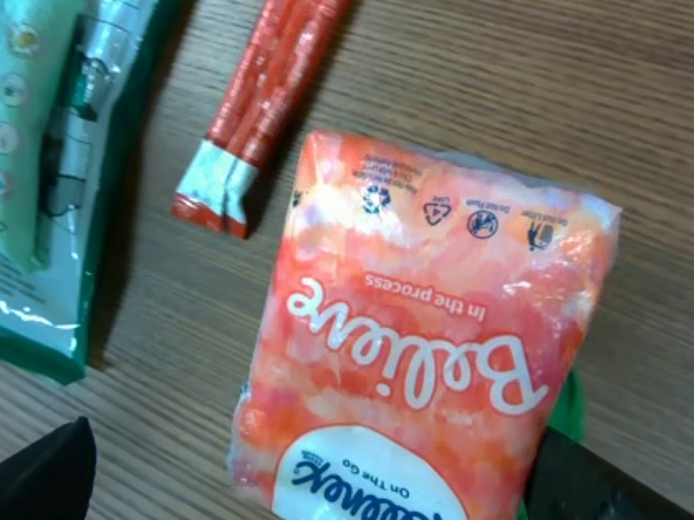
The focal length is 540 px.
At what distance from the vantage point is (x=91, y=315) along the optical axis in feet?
0.789

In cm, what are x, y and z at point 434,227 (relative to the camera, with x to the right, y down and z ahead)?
(1.4, -0.5, 8.6)

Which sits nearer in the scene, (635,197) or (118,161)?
(635,197)

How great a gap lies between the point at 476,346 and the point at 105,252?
19.7cm

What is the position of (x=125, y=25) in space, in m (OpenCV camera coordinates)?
(-0.087, -0.092, 0.202)

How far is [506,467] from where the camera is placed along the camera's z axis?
0.090 meters

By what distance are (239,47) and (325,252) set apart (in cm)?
14.9

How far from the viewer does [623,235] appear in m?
0.182

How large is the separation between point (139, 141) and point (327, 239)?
166 mm

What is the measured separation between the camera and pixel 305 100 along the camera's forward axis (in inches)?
8.03

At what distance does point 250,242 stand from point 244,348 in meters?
0.044

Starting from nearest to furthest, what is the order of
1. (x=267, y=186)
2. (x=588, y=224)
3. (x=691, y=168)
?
(x=588, y=224), (x=691, y=168), (x=267, y=186)

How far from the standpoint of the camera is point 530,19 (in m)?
0.182

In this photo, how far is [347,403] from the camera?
94 millimetres

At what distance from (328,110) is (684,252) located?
129mm

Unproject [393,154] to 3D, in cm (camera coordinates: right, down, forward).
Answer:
(0.7, -1.7, 8.8)

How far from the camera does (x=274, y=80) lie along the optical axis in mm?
195

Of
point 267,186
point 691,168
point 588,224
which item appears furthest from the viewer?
point 267,186

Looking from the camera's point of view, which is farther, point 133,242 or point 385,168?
point 133,242

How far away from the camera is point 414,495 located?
0.094 m

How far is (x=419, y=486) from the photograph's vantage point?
94 mm

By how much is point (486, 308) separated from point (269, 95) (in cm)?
13.9

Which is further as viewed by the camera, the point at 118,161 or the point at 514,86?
the point at 118,161
